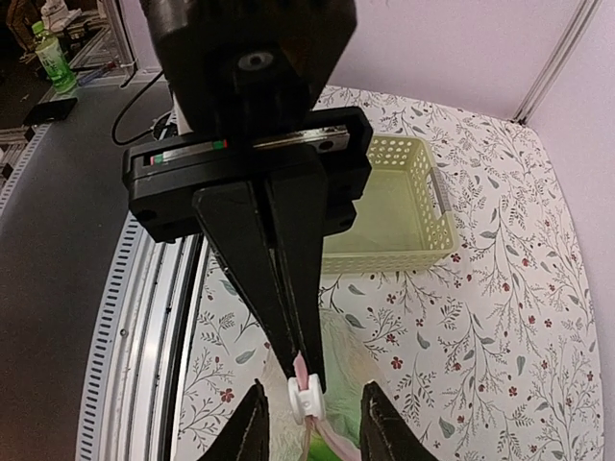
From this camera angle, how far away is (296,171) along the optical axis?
0.366 feet

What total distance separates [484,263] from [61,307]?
687 mm

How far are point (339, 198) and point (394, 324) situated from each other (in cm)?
32.9

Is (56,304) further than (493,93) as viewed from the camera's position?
No

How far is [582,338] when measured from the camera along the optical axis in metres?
0.427

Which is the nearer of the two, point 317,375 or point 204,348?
point 317,375

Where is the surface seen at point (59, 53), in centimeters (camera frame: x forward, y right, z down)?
(56.3, -61.6, -43.3)

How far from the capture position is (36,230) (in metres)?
0.456

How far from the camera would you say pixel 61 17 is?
2.656 ft

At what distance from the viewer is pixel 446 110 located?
677 millimetres

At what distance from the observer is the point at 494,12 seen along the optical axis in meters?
0.511

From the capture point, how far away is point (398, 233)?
50.3 cm

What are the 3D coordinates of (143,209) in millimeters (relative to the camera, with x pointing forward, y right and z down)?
(110, -61, -7)

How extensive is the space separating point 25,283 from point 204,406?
376mm

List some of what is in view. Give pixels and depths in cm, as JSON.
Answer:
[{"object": "pinkish zipper strip", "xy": [302, 369], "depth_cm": 9.8}, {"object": "white slider", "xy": [306, 398], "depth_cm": 9.5}]

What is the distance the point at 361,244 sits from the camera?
0.489 meters

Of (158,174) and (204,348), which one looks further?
(204,348)

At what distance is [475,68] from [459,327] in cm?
59.2
